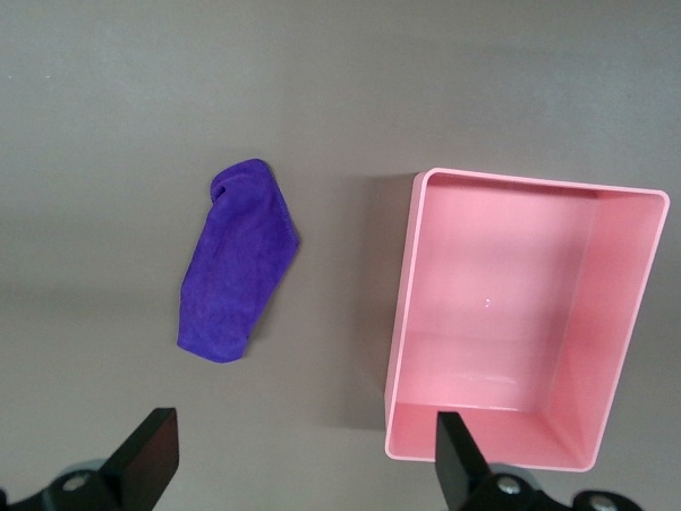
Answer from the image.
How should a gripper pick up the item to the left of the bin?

Pinch a raised part of the folded fabric between the jaws and lift it straight up.

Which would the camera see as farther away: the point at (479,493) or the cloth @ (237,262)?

the cloth @ (237,262)

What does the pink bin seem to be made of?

It seems to be made of smooth, rigid plastic.

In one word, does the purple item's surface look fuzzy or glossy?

Fuzzy

